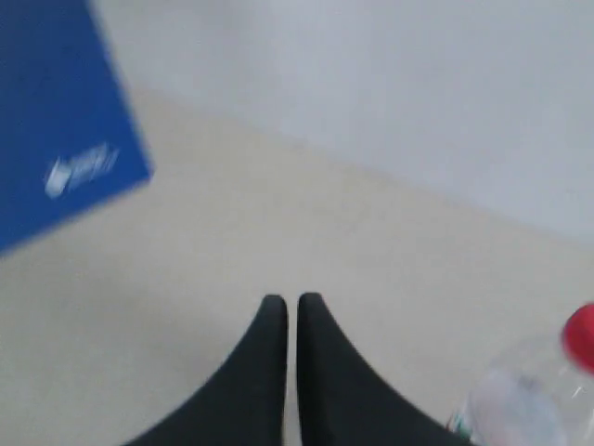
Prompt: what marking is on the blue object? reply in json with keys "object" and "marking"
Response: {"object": "blue object", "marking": "blurry white marking"}

Prompt: Which has the larger depth value, the point at x=106, y=20 or the bottle at x=535, y=400? Answer in a sentence.
Response: Depth comparison of the point at x=106, y=20 and the bottle at x=535, y=400: the farther is the point at x=106, y=20.

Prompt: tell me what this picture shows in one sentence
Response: a blurry view of a pale beige surface with a blue object at the upper left, a clear bottle with a red cap at the lower right, and dark gripper fingers at the bottom.

Prompt: Give the depth of the point at x=574, y=45 relative to the camera. In cm, please. Answer in a sentence.
Response: The image puts the point at x=574, y=45 at a depth of 46.0 centimetres.

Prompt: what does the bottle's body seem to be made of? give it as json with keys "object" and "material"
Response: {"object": "bottle", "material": "clear plastic"}

